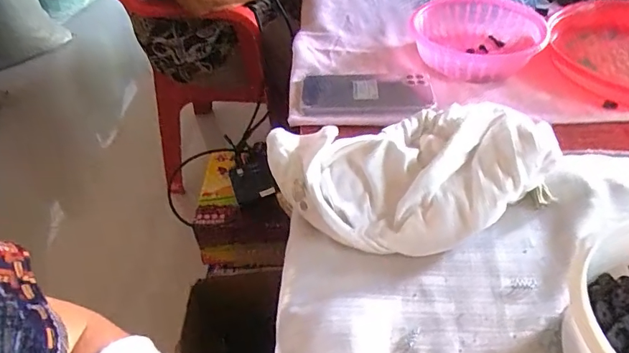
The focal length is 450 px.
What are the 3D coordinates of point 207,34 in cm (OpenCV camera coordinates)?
(-21.0, -27.9, 88.0)

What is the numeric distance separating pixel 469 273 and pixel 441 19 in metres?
0.45

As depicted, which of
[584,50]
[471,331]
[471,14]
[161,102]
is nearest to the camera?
[471,331]

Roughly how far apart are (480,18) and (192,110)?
2.315 ft

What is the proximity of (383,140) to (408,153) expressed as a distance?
0.089 ft

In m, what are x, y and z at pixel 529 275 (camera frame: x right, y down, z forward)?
(0.181, 0.083, 0.377)

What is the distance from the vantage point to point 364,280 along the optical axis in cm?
37.7

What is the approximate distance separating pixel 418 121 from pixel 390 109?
0.272ft

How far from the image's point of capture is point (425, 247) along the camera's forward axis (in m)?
0.39

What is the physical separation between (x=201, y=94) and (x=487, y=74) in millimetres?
673

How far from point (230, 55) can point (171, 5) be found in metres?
0.15

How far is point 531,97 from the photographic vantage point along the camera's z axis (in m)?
0.56

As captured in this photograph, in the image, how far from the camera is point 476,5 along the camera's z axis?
688mm

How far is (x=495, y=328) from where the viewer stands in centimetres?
34.5

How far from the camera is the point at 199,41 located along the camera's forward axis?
907 millimetres

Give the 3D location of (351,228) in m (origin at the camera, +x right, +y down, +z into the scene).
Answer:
(0.033, 0.046, 0.399)

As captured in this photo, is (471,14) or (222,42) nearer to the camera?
(471,14)

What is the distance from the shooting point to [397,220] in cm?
40.8

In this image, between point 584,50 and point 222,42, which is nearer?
point 584,50

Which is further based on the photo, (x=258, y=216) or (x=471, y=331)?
(x=258, y=216)

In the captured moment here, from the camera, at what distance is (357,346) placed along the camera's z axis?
330mm

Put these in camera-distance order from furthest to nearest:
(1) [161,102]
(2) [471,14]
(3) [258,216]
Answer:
(1) [161,102]
(3) [258,216]
(2) [471,14]

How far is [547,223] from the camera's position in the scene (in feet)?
1.36
